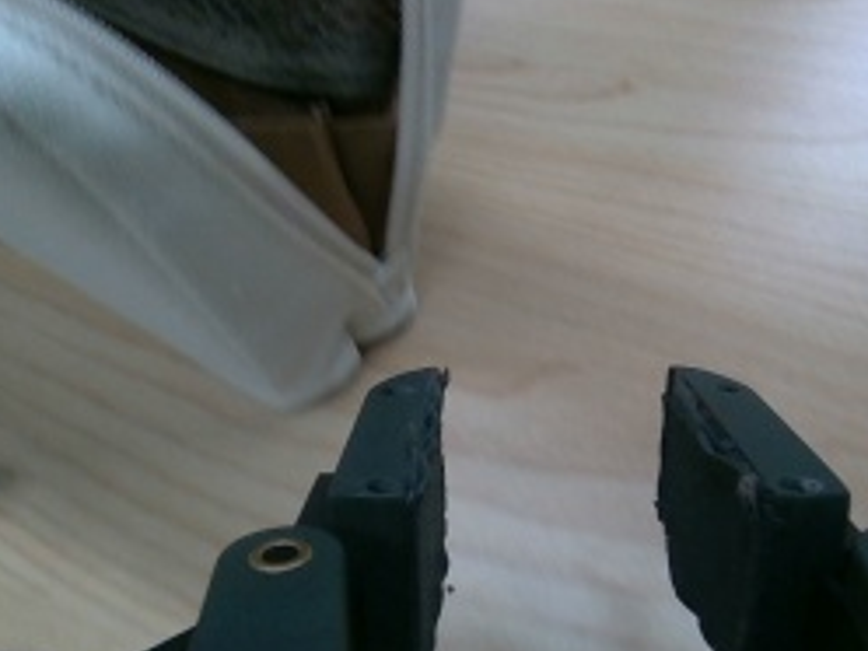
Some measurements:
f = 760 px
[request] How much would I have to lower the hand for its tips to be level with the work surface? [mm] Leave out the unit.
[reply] 41
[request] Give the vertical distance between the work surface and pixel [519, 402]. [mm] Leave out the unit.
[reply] 0
